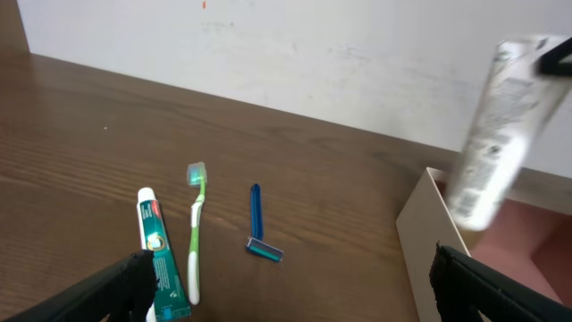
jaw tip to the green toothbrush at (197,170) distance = 30 cm
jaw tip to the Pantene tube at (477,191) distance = 23 cm
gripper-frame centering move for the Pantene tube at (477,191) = right by 17 cm; down by 6 cm
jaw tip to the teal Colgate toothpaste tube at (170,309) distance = 18 cm
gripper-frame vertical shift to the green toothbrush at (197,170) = down by 10 cm
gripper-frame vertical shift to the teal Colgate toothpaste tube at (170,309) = down by 13 cm
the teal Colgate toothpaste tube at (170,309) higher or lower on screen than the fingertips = lower
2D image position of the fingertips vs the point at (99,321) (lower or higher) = higher
